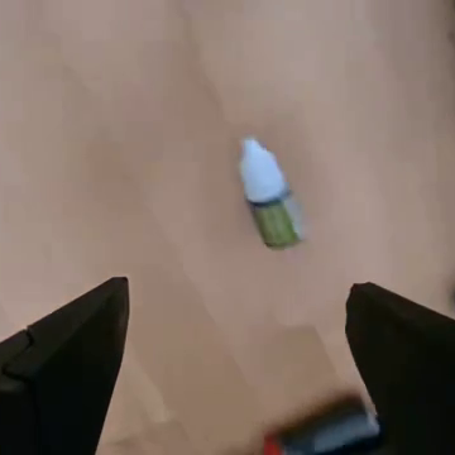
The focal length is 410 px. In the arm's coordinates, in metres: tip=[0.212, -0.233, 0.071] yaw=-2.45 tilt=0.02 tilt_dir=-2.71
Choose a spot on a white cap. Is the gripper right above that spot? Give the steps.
White cap: pixel (263, 183)
Spot straight below the gripper: (221, 199)
Gap right in the picture ≈ 0.016 m
Gap up in the picture ≈ 0.011 m
Picture right, in the arm's axes = (cos(yaw), sin(yaw)) = (cos(-2.45), sin(-2.45)) = (-0.770, -0.638)
Picture up, in the arm's axes = (-sin(yaw), cos(yaw)) = (0.638, -0.770)
Move = gap right * picture right + gap up * picture up = 0.016 * (-0.770, -0.638) + 0.011 * (0.638, -0.770) = (-0.005, -0.019) m
Goal = tip + move = (0.212, -0.233) + (-0.005, -0.019) = (0.207, -0.252) m
Length of the move = sqrt((-0.005)^2 + (-0.019)^2) = 0.01965 m
Lined up (within 0.02 m)? 0.01965 < 0.02, so yes
